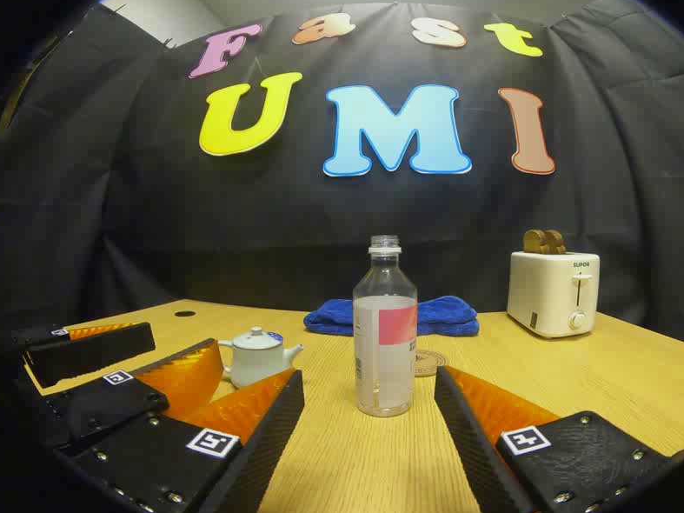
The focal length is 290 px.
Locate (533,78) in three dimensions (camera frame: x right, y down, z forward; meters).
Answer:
(0.570, -0.632, 0.521)

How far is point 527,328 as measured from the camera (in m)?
0.426

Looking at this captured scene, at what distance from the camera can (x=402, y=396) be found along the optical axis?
22.7 centimetres

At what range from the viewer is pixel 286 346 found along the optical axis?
0.426 metres

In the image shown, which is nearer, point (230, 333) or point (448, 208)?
point (230, 333)

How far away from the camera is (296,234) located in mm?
636

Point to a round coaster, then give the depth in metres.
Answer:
[428, 362], 0.344 metres

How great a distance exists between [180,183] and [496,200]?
85.3cm

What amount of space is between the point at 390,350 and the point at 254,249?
0.524 meters

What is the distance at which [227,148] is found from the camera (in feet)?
2.100

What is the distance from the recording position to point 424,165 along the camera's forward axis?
0.583m

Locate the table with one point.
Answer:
(634, 386)

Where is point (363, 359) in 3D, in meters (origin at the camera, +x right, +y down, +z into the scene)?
(0.018, 0.103, 0.228)

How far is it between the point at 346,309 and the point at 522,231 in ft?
1.520

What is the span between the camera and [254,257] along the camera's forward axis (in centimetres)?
66.5

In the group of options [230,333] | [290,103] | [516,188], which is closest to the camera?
[230,333]

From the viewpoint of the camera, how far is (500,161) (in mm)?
558

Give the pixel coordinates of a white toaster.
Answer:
(554, 292)

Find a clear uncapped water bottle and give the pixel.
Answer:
[385,334]

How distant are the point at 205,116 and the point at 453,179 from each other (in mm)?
748

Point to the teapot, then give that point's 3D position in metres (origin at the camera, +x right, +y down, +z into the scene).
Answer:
[254, 358], at (-0.094, 0.121, 0.263)

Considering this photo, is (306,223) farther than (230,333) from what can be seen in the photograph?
Yes
